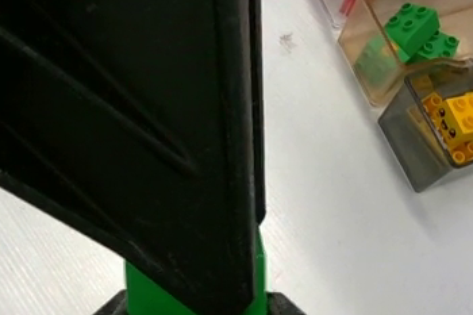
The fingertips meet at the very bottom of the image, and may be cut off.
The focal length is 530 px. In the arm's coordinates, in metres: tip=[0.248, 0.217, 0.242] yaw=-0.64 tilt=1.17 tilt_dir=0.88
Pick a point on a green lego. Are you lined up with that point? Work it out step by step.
Green lego: pixel (157, 314)
Going straight down, the gripper lands at: (199, 302)
Gap right in the image ≈ -0.012 m
Gap up in the image ≈ -0.007 m
Image right, in the arm's axes = (cos(yaw), sin(yaw)) = (cos(-0.64), sin(-0.64)) = (0.802, -0.597)
Image up, in the arm's axes = (-sin(yaw), cos(yaw)) = (0.597, 0.802)
Move = gap right * image right + gap up * image up = -0.012 * (0.802, -0.597) + (-0.007) * (0.597, 0.802) = (-0.014, 0.002) m
New position = tip + move = (0.248, 0.217) + (-0.014, 0.002) = (0.234, 0.219) m
Length of the move = sqrt((-0.014)^2 + 0.002^2) = 0.014 m
Lined up (within 0.02 m)? 0.014 < 0.02, so yes
